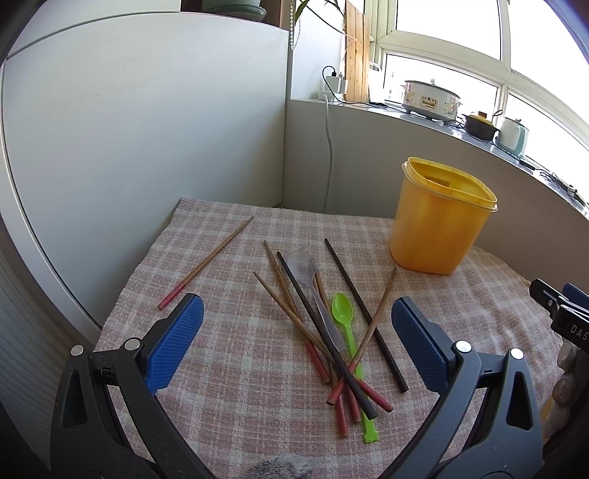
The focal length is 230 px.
<question>Would you say the spot at pixel column 338, row 142 lies more than 70 centimetres from where the camera is?</question>
<answer>No.</answer>
<question>I want to know how far the green spoon located at column 346, row 324 is from the yellow container located at column 438, row 217. (in centimetres) Round it.</question>
<answer>17 centimetres</answer>
<question>distance from camera to the green spoon located at column 346, row 324, in centimetres? Round it.</question>
<answer>Estimated at 23 centimetres.</answer>
